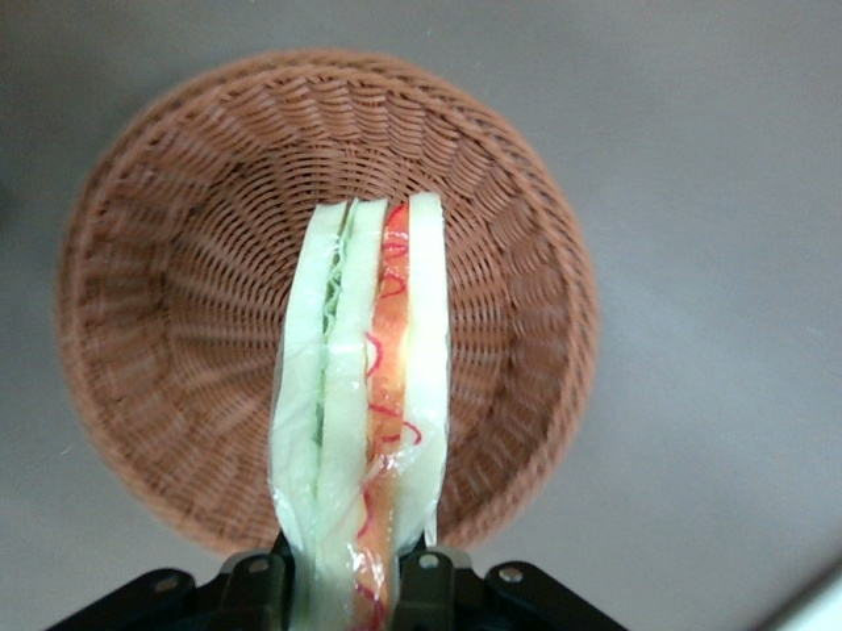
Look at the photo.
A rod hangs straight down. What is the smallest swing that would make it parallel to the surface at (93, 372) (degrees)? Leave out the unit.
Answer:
34
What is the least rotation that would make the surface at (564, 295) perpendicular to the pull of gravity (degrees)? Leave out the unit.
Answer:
61
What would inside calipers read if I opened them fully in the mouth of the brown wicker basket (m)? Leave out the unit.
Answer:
0.27
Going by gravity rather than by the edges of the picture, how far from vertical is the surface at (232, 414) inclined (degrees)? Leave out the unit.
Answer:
86
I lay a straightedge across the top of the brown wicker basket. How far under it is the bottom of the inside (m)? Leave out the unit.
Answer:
0.05
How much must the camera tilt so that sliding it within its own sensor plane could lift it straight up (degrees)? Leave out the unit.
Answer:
79
